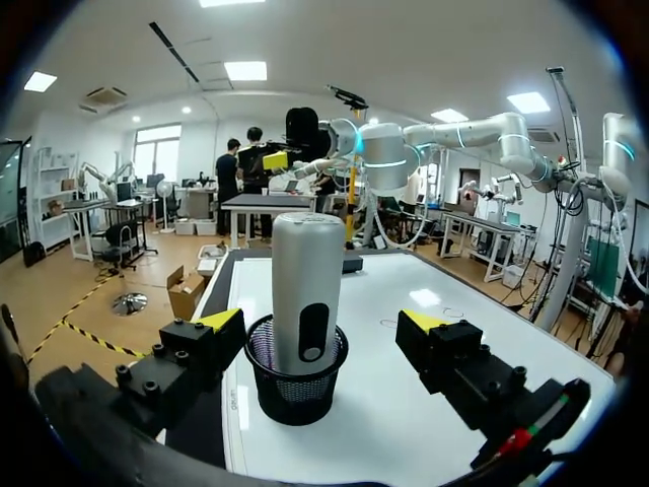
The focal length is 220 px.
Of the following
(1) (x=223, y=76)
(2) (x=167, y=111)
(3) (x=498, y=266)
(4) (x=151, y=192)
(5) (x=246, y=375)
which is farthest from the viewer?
(4) (x=151, y=192)

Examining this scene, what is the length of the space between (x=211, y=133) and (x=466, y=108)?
5.504 m

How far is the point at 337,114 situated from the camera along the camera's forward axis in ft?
13.221

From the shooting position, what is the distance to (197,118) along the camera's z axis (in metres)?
3.915

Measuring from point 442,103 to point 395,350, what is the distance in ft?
13.345

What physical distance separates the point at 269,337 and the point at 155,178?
19.074ft

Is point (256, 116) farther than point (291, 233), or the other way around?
point (256, 116)

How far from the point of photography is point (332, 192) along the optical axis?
11.398 feet

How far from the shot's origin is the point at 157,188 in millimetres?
3045

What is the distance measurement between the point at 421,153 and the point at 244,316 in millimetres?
748

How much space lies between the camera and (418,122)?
3940mm

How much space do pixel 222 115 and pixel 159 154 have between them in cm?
205.4

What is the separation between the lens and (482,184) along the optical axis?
15.491 ft

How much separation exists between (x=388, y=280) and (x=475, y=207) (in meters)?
6.159

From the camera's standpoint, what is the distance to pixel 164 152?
161.22 inches

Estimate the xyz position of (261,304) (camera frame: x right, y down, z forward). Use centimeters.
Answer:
(-11.4, 12.4, 36.5)

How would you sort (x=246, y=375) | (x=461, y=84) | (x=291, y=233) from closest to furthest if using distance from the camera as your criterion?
(x=291, y=233), (x=246, y=375), (x=461, y=84)

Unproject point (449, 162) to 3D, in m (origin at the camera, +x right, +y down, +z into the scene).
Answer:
(3.479, -2.050, 4.944)

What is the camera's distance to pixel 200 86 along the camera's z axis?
8.241 feet

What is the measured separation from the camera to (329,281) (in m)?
0.135

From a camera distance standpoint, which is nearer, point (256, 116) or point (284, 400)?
point (284, 400)

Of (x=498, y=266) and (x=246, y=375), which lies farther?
(x=498, y=266)

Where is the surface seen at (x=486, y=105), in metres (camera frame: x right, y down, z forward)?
(2.652, -2.156, 2.226)
